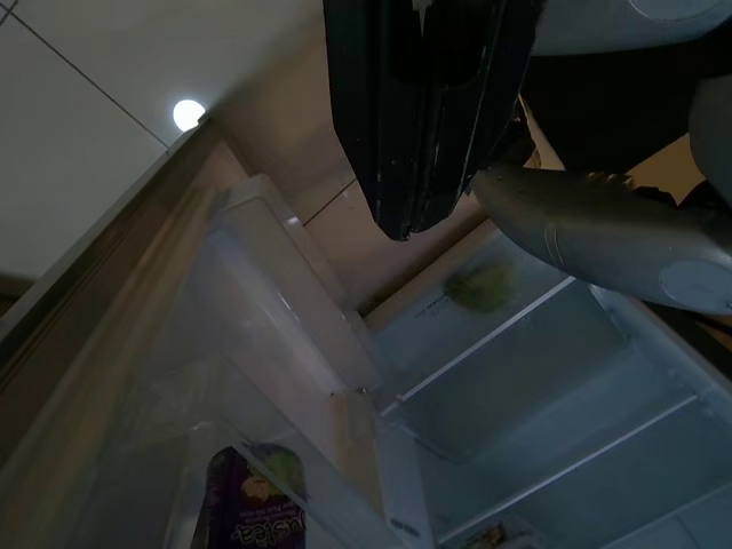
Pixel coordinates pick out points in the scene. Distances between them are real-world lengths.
What is the direct line distance between point 709,254 and point 357,103? Straight line: 34.5 cm.
What is the direct line distance between point 579,238 and point 410,305? Straight line: 37.3 cm.
What is the direct line distance between point 460,21 and point 361,108? Straight line: 1.9 cm.
Give me the range from the camera to point 460,21. The depth is 6.6 cm.
What's the depth of point 361,108 in this frame? About 7.3 cm.
In this picture, how far from the camera is point 709,254? It's 31.5 cm away.
point 357,103 further than 11 cm from cam No.
Point 410,305 is it farther from camera than point 579,238? Yes.
